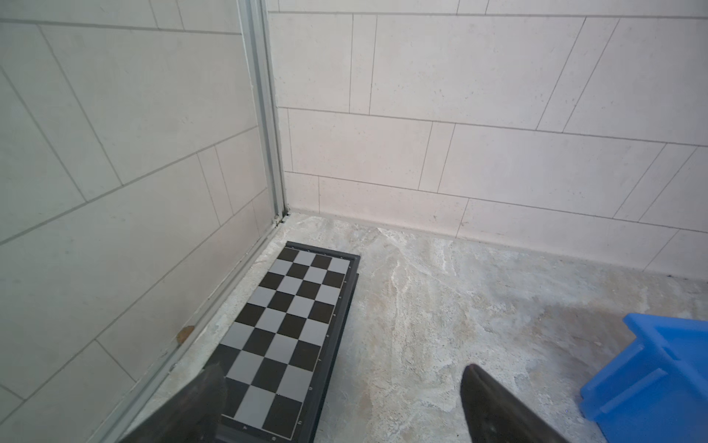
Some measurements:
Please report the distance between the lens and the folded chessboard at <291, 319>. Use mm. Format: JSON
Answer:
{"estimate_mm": 285}
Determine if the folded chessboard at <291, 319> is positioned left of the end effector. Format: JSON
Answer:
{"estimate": true}
